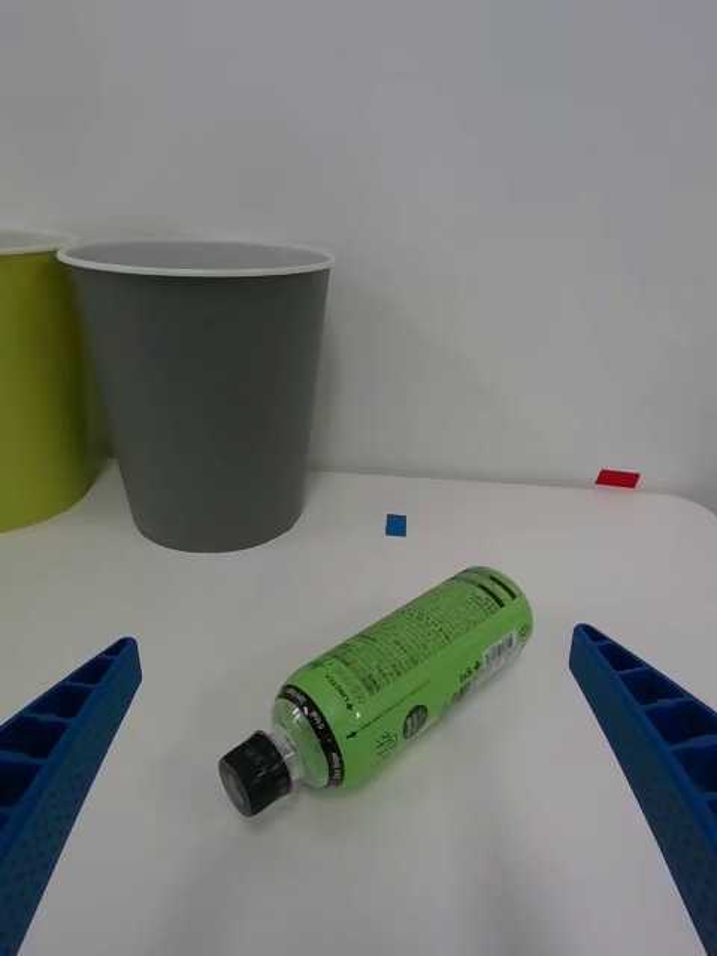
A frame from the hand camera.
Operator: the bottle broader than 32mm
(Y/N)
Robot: Y
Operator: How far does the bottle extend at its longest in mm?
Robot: Around 204mm, longest side.
